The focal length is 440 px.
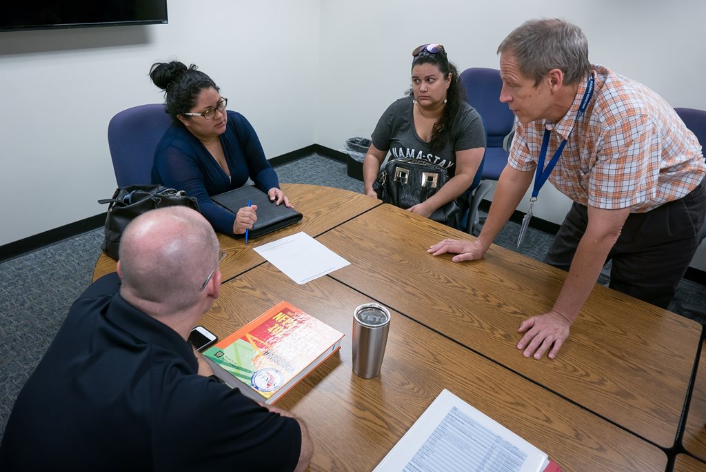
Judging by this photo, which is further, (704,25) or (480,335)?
(704,25)

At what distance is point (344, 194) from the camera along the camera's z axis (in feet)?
6.48

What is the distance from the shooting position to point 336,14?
3.78 metres

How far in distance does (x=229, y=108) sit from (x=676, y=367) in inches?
129

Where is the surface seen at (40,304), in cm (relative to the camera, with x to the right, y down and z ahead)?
(-162, 36, 228)

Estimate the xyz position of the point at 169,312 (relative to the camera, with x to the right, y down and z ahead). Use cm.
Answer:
(-35, 15, 85)

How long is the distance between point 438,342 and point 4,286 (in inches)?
97.2

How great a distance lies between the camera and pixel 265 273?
1.39 m

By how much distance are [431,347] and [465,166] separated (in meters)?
1.18

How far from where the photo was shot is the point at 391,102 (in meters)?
3.71

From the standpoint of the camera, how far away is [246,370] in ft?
3.33

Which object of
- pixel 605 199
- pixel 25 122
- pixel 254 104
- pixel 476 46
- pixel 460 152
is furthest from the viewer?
pixel 254 104

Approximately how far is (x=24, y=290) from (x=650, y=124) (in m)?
2.89

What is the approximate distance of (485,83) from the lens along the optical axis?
2885mm

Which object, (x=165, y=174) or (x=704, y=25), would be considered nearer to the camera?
(x=165, y=174)

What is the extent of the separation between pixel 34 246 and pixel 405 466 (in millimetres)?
2814

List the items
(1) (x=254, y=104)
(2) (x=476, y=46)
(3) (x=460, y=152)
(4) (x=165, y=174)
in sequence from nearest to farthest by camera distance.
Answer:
1. (4) (x=165, y=174)
2. (3) (x=460, y=152)
3. (2) (x=476, y=46)
4. (1) (x=254, y=104)

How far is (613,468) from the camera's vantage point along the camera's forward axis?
87 centimetres

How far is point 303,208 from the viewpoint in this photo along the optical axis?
1833 millimetres

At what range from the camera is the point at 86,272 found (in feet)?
8.34

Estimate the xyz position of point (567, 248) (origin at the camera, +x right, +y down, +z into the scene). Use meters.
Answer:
(0.84, 0.05, 1.73)

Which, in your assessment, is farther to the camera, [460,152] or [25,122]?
[25,122]

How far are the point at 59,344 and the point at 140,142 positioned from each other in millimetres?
1228
